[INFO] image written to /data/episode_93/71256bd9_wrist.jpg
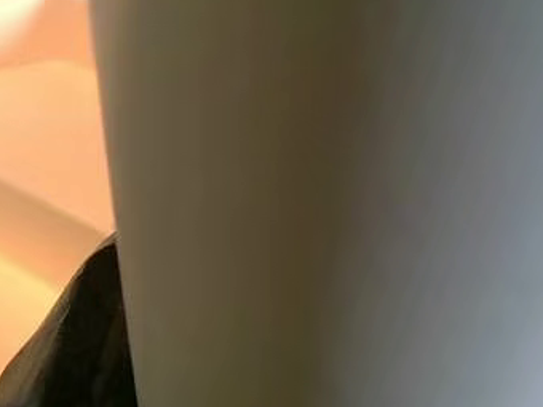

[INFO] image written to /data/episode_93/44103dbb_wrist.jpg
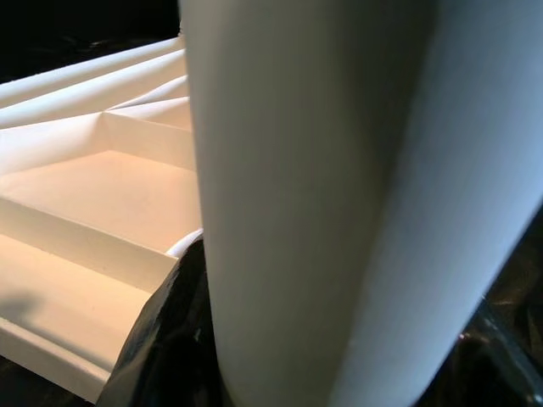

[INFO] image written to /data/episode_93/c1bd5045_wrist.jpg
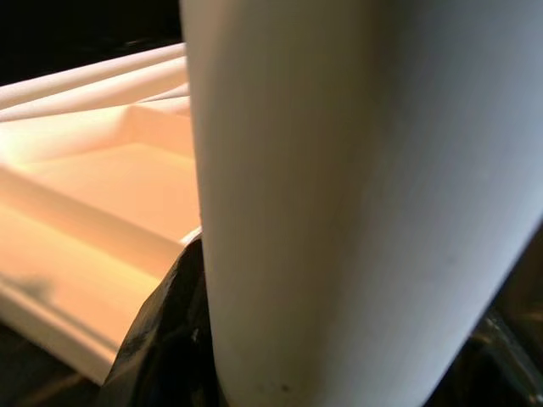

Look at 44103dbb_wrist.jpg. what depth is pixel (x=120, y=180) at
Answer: 229 mm
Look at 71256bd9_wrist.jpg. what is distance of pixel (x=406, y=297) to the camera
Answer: 53 mm
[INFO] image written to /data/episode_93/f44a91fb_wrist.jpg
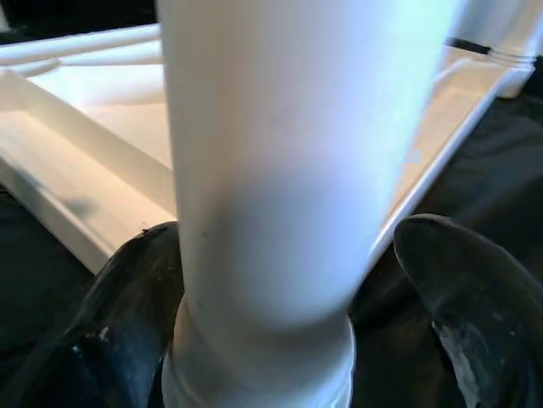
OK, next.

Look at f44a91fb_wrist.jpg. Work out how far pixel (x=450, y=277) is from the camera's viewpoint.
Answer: 73 mm
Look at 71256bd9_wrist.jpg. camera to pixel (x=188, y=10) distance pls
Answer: 49 mm
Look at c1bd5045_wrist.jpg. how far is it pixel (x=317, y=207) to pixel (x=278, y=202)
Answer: 6 mm
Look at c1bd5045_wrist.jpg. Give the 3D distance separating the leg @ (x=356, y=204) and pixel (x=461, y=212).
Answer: 14 mm
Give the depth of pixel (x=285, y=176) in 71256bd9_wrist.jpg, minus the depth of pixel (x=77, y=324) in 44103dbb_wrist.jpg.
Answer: -80 mm
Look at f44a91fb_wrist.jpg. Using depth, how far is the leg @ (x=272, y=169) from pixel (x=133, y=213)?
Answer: 125 mm
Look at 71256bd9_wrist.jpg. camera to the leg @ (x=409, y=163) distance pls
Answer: 48 mm
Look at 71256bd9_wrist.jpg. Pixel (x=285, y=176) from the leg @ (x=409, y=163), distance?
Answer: 10 mm
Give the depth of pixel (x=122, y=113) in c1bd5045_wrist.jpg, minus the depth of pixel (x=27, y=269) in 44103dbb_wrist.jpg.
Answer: 102 mm
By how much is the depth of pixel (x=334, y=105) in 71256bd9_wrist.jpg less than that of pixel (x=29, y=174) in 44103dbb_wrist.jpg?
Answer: 178 mm
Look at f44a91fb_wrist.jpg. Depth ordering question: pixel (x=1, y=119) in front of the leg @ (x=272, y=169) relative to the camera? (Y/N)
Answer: N
